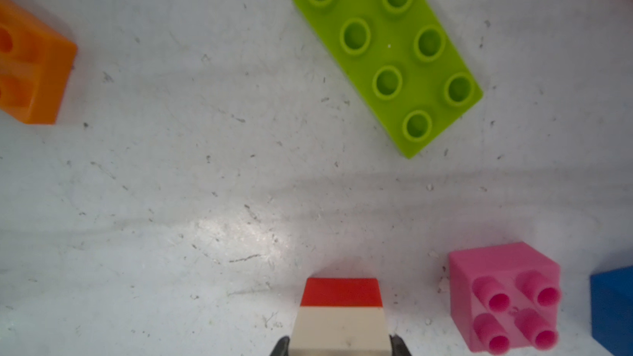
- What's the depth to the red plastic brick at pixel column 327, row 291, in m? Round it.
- About 0.10 m from the camera.
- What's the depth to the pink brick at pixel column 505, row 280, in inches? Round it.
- About 3 in.
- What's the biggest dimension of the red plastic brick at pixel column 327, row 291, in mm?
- 28 mm or so.
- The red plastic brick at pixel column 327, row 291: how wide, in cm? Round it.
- Maybe 1 cm.
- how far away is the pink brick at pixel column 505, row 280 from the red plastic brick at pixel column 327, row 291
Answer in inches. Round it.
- It comes to 2 in.
